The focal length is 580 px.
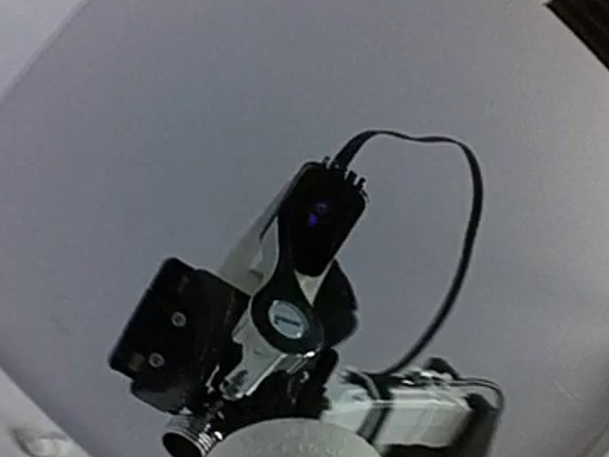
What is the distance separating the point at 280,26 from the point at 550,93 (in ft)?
1.35

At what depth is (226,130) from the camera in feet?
2.61

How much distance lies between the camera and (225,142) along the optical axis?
0.80 meters

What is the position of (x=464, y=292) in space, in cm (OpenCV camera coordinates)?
(22.9, 9.1, 79.5)

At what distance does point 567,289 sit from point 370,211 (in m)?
0.32

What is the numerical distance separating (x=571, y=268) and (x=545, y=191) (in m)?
0.12

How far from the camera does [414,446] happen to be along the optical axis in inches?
18.93

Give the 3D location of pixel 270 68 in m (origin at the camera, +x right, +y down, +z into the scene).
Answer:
(-0.048, -0.227, 0.793)

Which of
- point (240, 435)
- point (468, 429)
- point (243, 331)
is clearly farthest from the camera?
point (468, 429)

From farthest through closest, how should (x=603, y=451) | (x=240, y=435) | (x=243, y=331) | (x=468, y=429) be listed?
(x=603, y=451) > (x=468, y=429) > (x=243, y=331) > (x=240, y=435)

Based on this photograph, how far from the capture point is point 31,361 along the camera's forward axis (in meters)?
0.80

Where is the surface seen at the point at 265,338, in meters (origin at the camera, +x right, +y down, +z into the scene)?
(-0.018, 0.051, 0.263)

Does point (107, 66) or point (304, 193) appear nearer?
point (304, 193)

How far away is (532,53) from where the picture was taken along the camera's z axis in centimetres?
79.1

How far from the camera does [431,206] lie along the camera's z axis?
0.79 meters

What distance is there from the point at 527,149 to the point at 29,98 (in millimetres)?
750

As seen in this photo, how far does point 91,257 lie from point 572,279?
0.71m

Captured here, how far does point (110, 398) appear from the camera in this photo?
2.616 feet

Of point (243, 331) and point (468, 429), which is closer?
point (243, 331)

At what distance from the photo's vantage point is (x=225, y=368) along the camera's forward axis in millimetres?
264

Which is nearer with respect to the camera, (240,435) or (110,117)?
(240,435)

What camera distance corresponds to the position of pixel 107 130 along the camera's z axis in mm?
796

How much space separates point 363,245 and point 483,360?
0.24 metres
